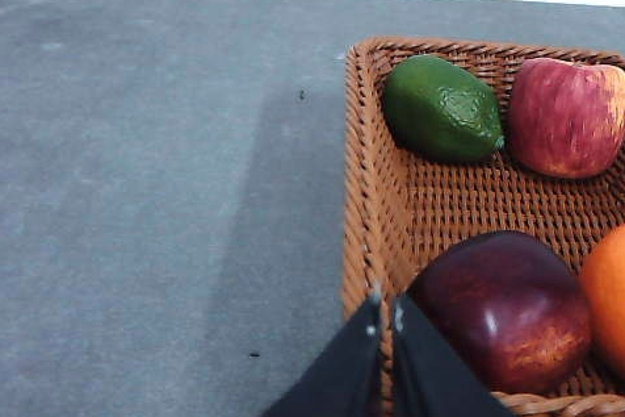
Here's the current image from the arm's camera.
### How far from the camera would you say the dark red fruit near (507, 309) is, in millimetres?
197 millimetres

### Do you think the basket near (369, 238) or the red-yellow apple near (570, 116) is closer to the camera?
The basket

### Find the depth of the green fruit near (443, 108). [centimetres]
34.6 centimetres

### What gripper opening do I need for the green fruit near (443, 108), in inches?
3.1 inches

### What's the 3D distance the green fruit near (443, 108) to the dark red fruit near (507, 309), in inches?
6.7 inches

